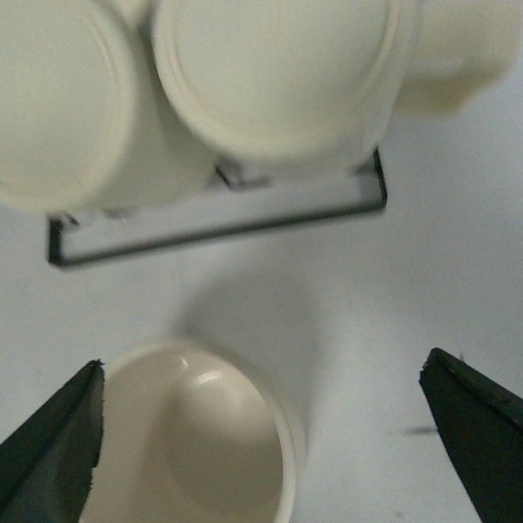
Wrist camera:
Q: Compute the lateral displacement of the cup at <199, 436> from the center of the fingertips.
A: Approximately 0.5 inches left.
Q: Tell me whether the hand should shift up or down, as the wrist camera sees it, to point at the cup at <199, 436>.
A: The answer is down.
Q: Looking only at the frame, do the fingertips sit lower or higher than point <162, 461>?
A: In the frame, the fingertips appear higher than point <162, 461>.
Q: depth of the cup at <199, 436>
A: 9.7 inches, roughly.
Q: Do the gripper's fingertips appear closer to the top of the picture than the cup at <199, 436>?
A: Yes.
